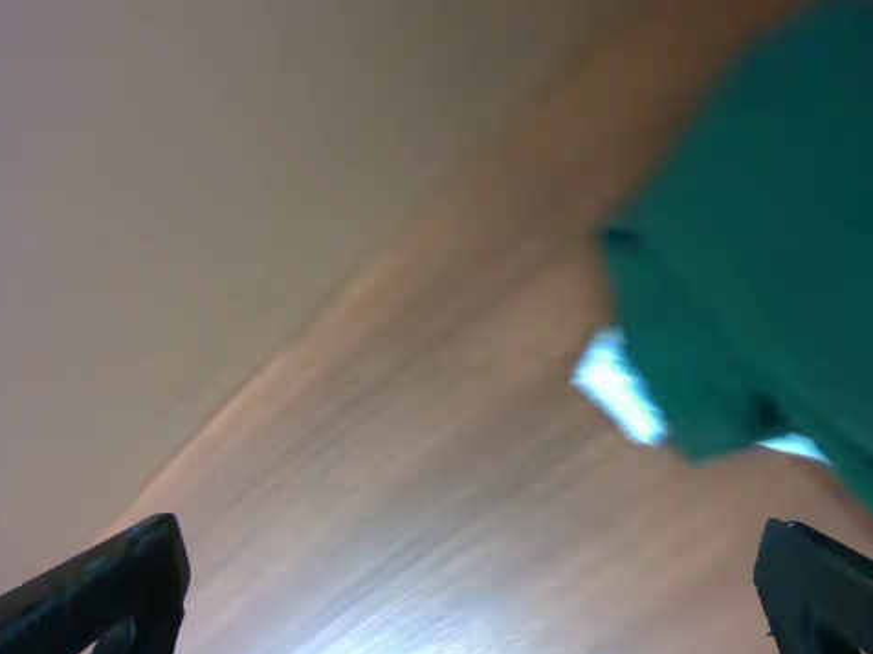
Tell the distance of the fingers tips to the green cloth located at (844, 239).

0.221 metres

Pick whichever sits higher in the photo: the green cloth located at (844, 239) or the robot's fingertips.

the green cloth located at (844, 239)

